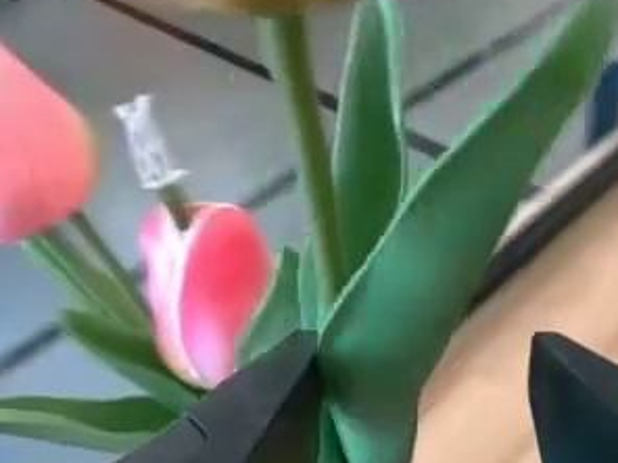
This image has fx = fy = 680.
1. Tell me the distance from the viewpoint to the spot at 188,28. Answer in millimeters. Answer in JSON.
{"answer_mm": 3401}
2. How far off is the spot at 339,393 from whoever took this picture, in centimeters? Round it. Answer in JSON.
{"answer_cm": 10}
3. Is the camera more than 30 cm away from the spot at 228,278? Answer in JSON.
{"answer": false}
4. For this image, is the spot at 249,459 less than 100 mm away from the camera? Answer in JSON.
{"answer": true}
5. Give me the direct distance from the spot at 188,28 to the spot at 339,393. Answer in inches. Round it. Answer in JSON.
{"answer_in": 138}
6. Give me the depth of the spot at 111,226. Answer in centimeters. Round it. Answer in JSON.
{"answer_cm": 228}
